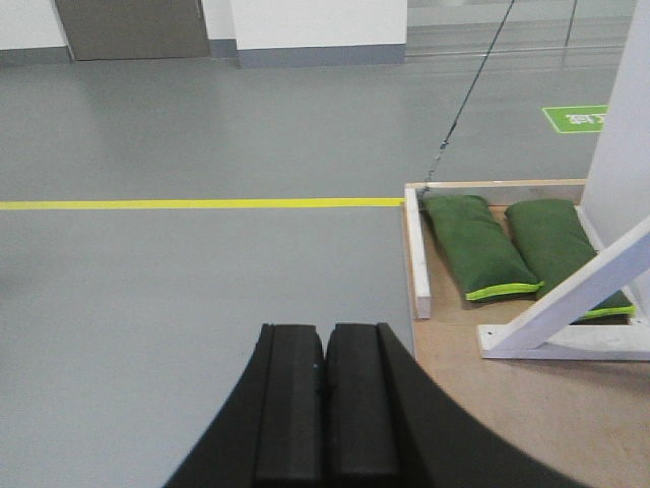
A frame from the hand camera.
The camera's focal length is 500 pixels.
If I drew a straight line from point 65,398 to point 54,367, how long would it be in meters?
0.11m
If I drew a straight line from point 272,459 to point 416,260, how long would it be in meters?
1.30m
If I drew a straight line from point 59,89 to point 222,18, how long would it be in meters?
1.06m
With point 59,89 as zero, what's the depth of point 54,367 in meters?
-1.71m
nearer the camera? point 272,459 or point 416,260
point 272,459
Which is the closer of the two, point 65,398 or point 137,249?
point 65,398
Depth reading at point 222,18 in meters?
3.12m
